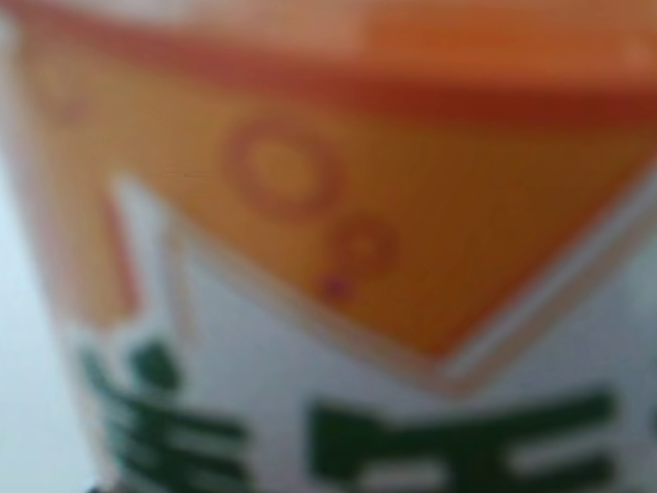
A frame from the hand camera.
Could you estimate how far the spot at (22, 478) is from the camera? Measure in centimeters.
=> About 18.0 cm.
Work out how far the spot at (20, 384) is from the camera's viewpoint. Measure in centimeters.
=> About 20.0 cm.
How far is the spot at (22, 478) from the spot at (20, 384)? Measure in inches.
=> About 1.1 in.
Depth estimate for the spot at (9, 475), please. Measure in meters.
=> About 0.181 m.
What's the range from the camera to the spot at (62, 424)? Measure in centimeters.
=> About 19.1 cm.
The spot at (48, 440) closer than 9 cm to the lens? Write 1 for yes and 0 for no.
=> 0
